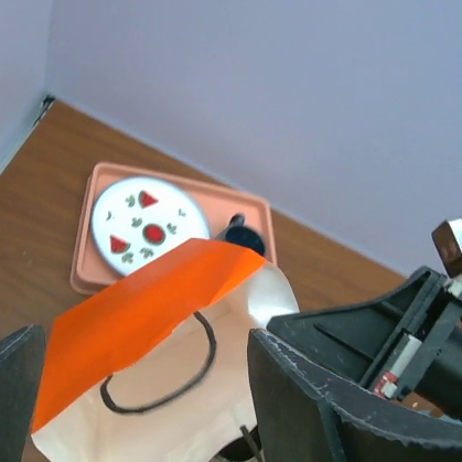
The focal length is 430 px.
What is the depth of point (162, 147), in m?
0.839
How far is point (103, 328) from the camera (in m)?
0.307
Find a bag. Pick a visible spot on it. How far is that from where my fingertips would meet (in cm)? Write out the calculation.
Where the fingertips would meet: pixel (144, 336), depth: about 14.8 cm
Bag: pixel (137, 333), depth: about 29.2 cm
Forward = object depth - fingertip depth = 29.2 - 14.8 = 14.4 cm
Right of the fingertips: about -1.3 cm
Down from the fingertips: about 2.2 cm
Straight-line distance = sqrt(forward^2 + right^2 + down^2) = sqrt(14.4^2 + (-1.3)^2 + 2.2^2) = 14.6 cm
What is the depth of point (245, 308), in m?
0.350
